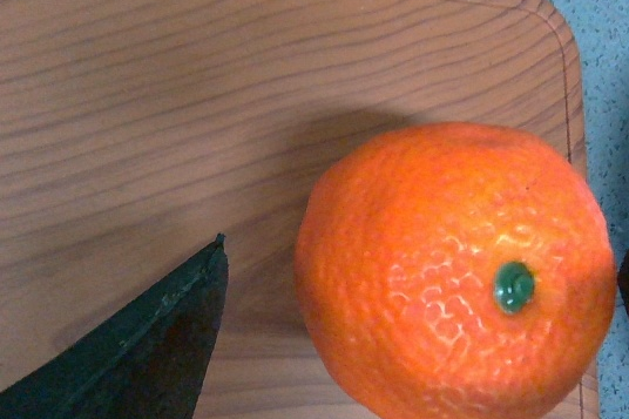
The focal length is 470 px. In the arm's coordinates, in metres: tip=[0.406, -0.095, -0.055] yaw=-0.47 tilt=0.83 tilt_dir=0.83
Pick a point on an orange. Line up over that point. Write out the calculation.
Orange: pixel (439, 213)
Spot straight below the gripper: (422, 260)
Error right in the picture ≈ -0.005 m, ignoring height (the point only appears right of the landing spot because of the viewpoint)
Error up in the picture ≈ 0.008 m
Picture right, in the arm's axes = (cos(yaw), sin(yaw)) = (cos(-0.47), sin(-0.47)) = (0.892, -0.453)
Picture up, in the arm's axes = (-sin(yaw), cos(yaw)) = (0.453, 0.892)
Move = error right * picture right + error up * picture up = -0.005 * (0.892, -0.453) + 0.008 * (0.453, 0.892) = (-0.001, 0.009) m
Goal = tip + move = (0.406, -0.095) + (-0.001, 0.009) = (0.405, -0.086) m
Distance to move = sqrt((-0.001)^2 + 0.009^2) = 0.009 m
Lined up before moving (within 0.02 m)? 0.009 < 0.02, so yes
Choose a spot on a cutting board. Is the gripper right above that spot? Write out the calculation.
Cutting board: pixel (186, 78)
Spot straight below the gripper: (422, 260)
Error right in the picture ≈ -0.057 m
Error up in the picture ≈ 0.055 m
Picture right, in the arm's axes = (cos(yaw), sin(yaw)) = (cos(-0.47), sin(-0.47)) = (0.892, -0.453)
Picture up, in the arm's axes = (-sin(yaw), cos(yaw)) = (0.453, 0.892)
Move = error right * picture right + error up * picture up = -0.057 * (0.892, -0.453) + 0.055 * (0.453, 0.892) = (-0.026, 0.075) m
Goal = tip + move = (0.406, -0.095) + (-0.026, 0.075) = (0.380, -0.020) m
Distance to move = sqrt((-0.026)^2 + 0.075^2) = 0.079 m
Lined up (within 0.02 m)? 0.079 >= 0.02, so no
